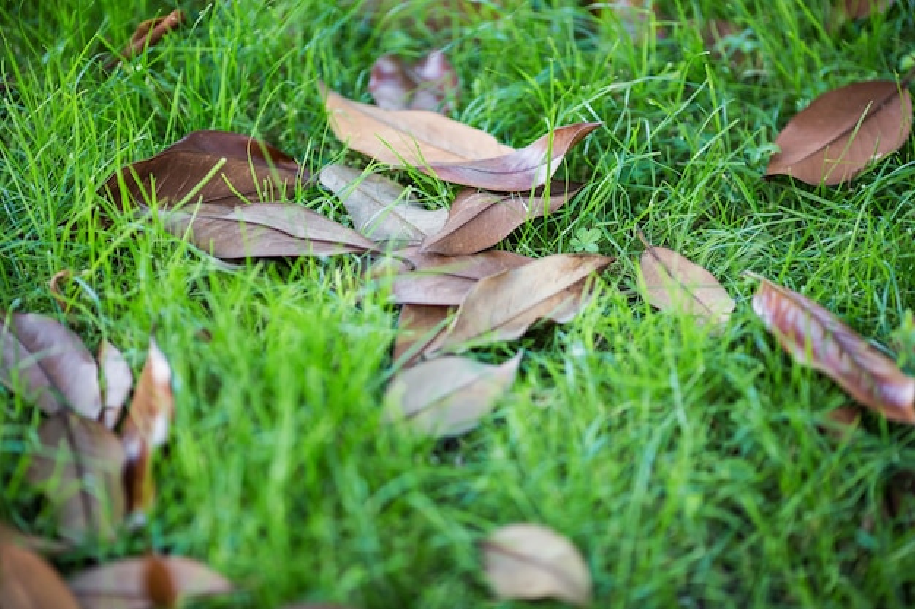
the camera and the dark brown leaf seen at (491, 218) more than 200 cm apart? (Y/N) N
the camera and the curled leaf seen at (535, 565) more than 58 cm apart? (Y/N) Y
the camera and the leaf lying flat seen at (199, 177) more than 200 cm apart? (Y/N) N
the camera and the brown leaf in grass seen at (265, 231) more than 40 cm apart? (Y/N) Y
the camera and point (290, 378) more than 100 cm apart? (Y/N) N
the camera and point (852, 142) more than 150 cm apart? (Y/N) N
